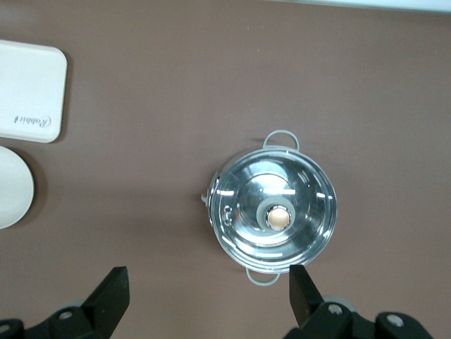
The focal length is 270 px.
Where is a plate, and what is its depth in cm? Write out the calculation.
Pixel: (16, 178)
Edge pixels: (16, 155), (16, 222)
Span in pixels = 222 − 155 = 67 px
Real span ≈ 15.8 cm
Depth = focal length × real span / span in pixels = 270 × 15.8 / 67 = 63.7 cm
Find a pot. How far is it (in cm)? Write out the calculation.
Pixel: (270, 201)
Edge pixels: (237, 157), (309, 262)
Span in pixels = √((309 − 237)² + (262 − 157)²) = 127 px
Real span ≈ 24.9 cm
Depth = focal length × real span / span in pixels = 270 × 24.9 / 127 = 52.9 cm
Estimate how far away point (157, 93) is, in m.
0.641
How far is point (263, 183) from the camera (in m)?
0.634
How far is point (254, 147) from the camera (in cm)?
64.8
